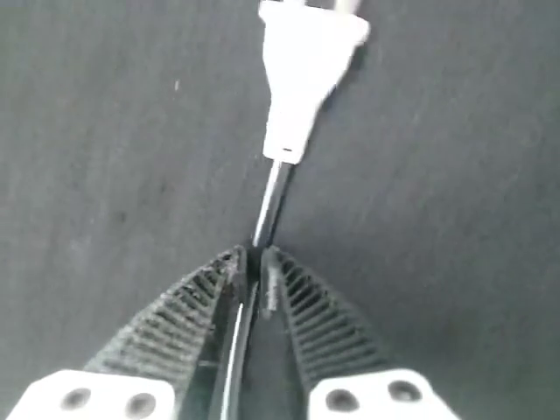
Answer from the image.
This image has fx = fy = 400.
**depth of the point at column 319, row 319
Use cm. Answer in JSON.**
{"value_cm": 9.5}

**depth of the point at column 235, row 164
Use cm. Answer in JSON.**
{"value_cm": 12.0}

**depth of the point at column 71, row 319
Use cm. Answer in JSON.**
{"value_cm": 13.3}

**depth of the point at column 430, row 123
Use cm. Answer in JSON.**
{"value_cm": 11.1}

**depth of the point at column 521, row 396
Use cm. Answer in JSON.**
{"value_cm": 12.7}

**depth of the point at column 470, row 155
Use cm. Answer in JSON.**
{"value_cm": 11.2}

